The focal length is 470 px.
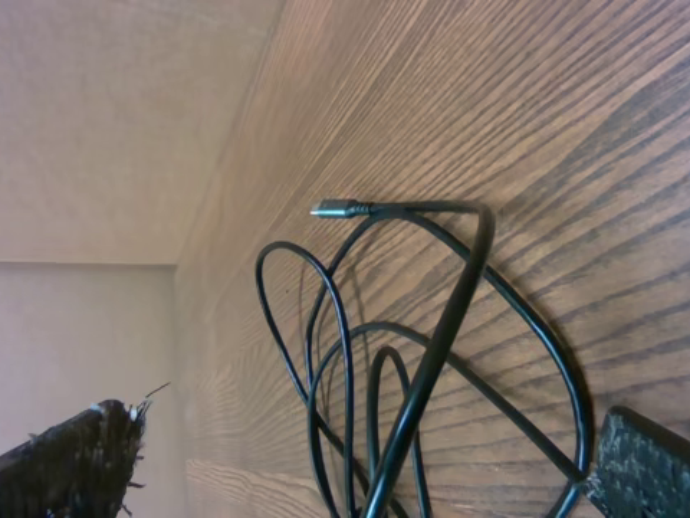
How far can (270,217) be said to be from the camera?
0.425m

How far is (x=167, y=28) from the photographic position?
41.0 centimetres

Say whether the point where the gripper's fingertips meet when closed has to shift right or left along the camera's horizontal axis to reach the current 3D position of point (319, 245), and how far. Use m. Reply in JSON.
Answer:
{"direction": "left", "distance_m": 0.023}

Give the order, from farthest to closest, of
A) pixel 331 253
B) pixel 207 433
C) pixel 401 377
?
pixel 207 433 → pixel 331 253 → pixel 401 377

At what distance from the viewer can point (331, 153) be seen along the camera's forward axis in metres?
0.309

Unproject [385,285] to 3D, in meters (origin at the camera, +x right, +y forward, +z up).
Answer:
(0.022, 0.251, -0.014)

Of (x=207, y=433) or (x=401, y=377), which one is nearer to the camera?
(x=401, y=377)

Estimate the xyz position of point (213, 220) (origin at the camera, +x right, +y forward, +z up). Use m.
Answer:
(-0.181, 0.658, 0.053)

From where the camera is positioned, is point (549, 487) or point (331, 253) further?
point (331, 253)

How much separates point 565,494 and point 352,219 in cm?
18.1

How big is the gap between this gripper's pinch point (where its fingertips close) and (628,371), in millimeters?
84

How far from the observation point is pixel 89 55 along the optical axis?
1.406ft

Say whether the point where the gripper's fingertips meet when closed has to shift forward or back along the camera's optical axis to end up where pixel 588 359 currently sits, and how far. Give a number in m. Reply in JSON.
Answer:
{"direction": "forward", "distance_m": 0.047}

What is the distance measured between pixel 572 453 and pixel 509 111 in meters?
0.121

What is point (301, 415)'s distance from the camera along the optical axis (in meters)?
0.365

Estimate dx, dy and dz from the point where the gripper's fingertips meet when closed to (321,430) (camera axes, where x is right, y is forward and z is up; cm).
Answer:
(-2.2, 23.3, -8.6)

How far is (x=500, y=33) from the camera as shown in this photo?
6.78 inches

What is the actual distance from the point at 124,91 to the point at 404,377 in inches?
16.45

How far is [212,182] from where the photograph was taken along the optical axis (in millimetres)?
664

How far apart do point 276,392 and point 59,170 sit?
0.414 m

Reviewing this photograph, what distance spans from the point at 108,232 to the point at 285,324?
539mm

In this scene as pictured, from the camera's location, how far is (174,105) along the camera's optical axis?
0.510 metres

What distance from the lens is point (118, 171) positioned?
24.45 inches

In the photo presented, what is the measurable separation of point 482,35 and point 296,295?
0.241 meters

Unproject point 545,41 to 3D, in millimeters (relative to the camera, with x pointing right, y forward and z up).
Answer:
(68, 154, 74)

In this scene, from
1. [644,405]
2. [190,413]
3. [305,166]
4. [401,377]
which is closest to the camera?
[644,405]

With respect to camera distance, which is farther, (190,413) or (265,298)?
(190,413)
